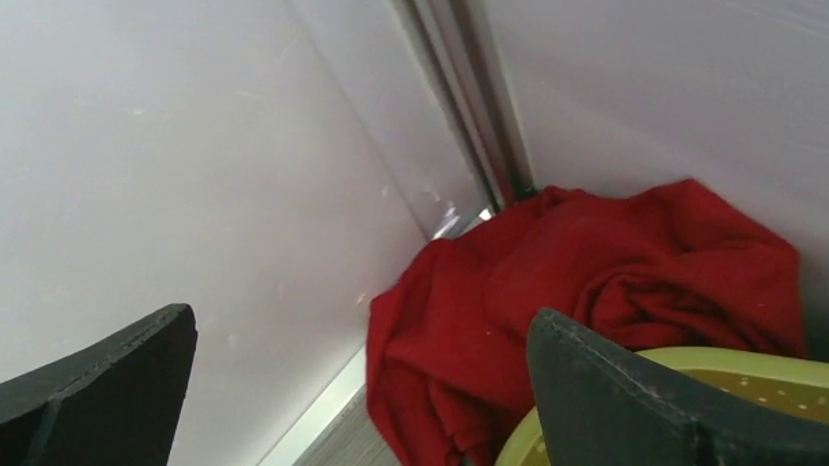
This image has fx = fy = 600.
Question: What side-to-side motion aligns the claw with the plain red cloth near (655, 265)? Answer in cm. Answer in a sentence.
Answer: I need to move sideways to line up with the plain red cloth near (655, 265), and the move is 13.1 centimeters right.

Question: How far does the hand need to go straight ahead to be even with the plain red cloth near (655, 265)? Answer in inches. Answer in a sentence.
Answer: The approach depth from the fingertips to the plain red cloth near (655, 265) is about 3.2 inches.

